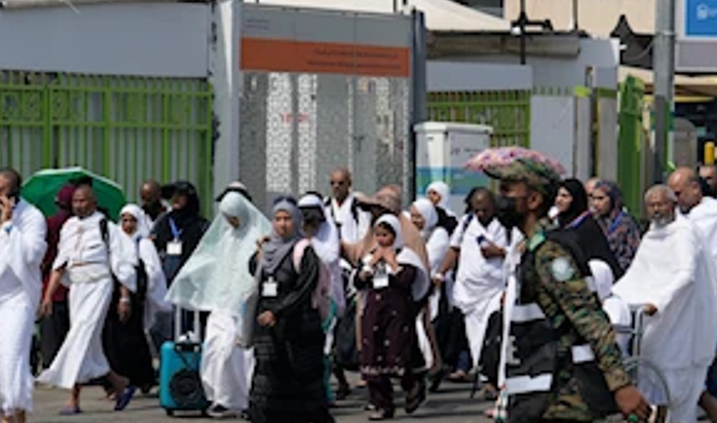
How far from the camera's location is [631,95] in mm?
32808

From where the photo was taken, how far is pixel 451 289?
1995cm

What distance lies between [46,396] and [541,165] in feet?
36.3

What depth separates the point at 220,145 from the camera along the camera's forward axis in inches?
920

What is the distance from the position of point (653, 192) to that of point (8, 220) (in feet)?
12.8

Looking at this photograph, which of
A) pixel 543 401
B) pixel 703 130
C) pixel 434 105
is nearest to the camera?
pixel 543 401

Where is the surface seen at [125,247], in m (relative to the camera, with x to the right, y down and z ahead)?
(-1.69, 0.26, 17.87)

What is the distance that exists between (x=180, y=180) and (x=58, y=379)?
13.9 feet

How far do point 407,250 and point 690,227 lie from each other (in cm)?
335

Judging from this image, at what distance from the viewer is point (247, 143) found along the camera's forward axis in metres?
23.5

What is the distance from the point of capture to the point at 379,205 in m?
18.6

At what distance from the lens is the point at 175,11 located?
23.1 m

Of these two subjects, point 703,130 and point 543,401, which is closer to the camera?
point 543,401

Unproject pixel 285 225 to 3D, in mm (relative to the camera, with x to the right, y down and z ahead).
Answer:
(-454, 85, 15242)

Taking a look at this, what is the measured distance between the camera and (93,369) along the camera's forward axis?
17.4 meters

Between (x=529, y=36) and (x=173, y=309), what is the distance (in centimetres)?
1508

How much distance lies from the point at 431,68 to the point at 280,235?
13.2 meters

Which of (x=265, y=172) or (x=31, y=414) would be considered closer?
(x=31, y=414)

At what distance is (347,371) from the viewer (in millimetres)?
21230

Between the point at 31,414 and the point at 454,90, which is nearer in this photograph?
the point at 31,414

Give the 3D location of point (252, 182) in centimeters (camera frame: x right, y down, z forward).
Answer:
(-102, -28, 2373)

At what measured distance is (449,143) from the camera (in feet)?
82.2

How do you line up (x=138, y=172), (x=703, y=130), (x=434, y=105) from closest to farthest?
(x=138, y=172) < (x=434, y=105) < (x=703, y=130)
